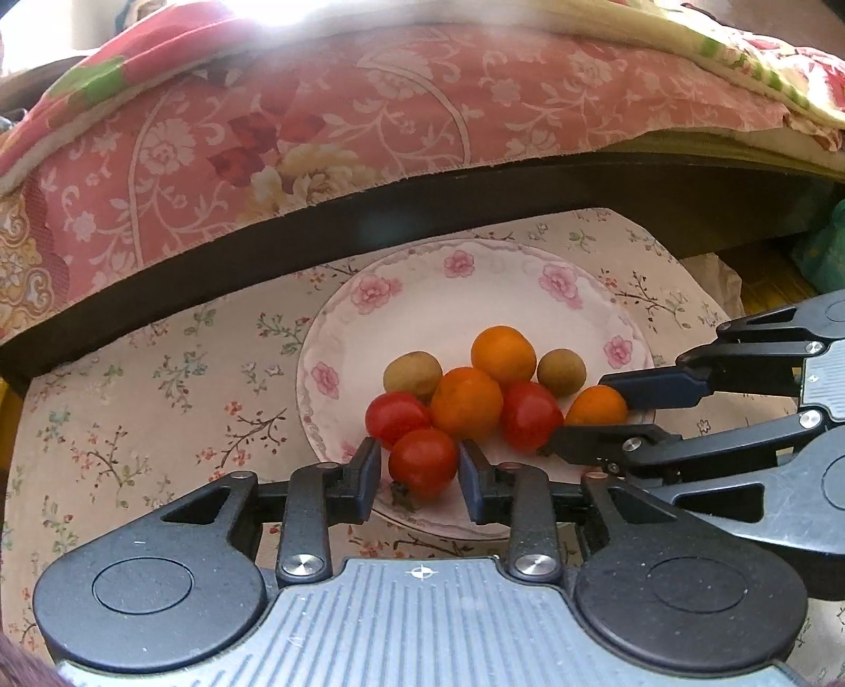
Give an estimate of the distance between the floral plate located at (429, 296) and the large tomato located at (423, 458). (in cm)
12.3cm
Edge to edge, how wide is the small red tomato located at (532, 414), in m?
Maybe 0.028m.
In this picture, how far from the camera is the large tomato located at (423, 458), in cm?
Estimated at 15.0cm.
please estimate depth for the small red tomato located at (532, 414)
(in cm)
Close to 17.2cm.
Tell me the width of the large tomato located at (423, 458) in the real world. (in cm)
The large tomato located at (423, 458): about 2.6cm.
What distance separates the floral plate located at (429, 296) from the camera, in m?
It's about 0.246m away.
